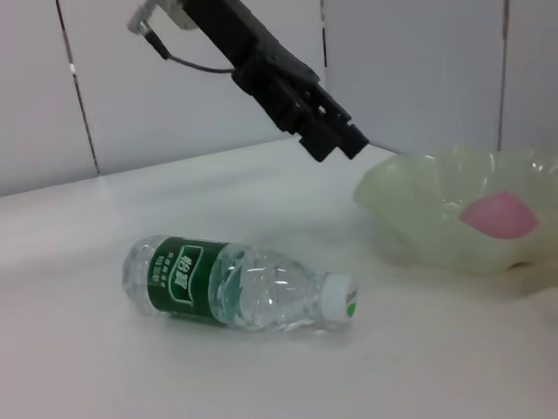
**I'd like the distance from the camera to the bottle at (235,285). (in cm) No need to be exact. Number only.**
37

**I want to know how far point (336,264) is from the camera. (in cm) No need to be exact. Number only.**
47

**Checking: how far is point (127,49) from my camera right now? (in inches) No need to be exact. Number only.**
31

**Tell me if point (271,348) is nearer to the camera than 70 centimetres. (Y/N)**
Y

